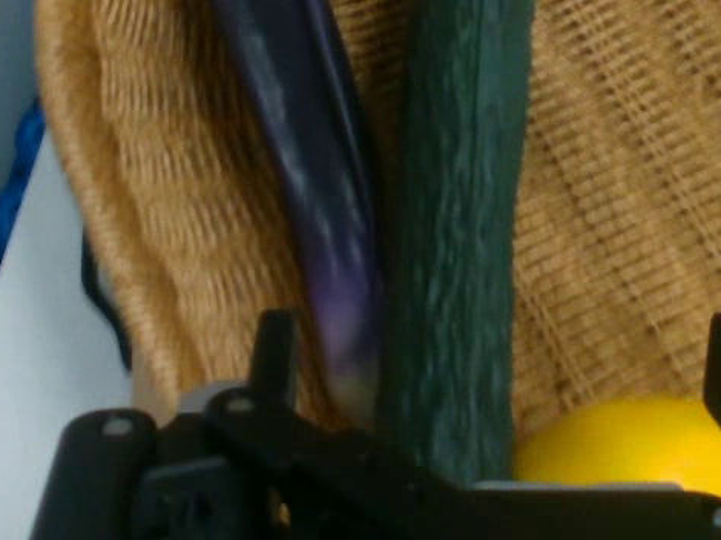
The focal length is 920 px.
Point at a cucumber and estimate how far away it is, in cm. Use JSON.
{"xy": [444, 402], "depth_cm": 23.9}
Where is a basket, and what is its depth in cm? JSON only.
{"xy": [675, 194], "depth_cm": 30.3}
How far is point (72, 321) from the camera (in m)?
0.32
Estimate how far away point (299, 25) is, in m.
0.29
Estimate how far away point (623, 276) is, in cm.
30.0
